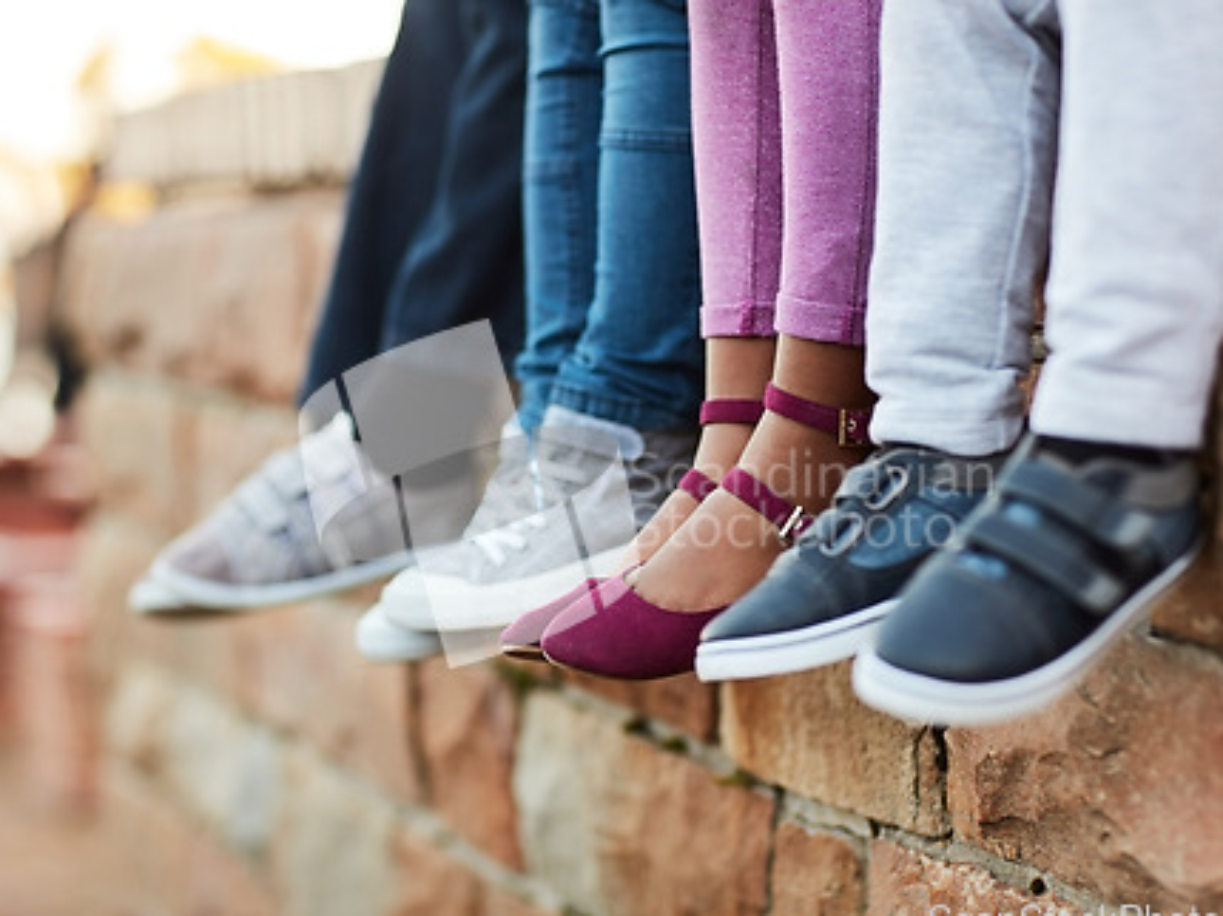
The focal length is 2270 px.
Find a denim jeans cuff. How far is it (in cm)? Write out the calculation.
Location: (621, 411)
Opposite edges: (553, 396), (692, 425)
Size in pixels = sqrt((692 - 553)**2 + (425 - 396)**2) = 142 px
Actual size ~ 7.7 cm
Depth = focal length * actual size / size in pixels = 2270 * 7.7 / 142 = 123.1 cm
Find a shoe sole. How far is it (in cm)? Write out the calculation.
Location: (1011, 689)
Opposite edges: (877, 709), (1198, 550)
Size in pixels = sqrt((1198 - 877)**2 + (709 - 550)**2) = 358 px
Actual size ~ 15.0 cm
Depth = focal length * actual size / size in pixels = 2270 * 15.0 / 358 = 95.1 cm
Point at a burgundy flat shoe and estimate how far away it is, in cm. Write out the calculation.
Location: (669, 632)
Opposite edges: (573, 669), (863, 411)
Size in pixels = sqrt((863 - 573)**2 + (669 - 411)**2) = 388 px
Actual size ~ 19.0 cm
Depth = focal length * actual size / size in pixels = 2270 * 19.0 / 388 = 111.2 cm
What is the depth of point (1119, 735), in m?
1.101
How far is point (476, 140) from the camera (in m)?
1.384
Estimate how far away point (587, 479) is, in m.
1.232
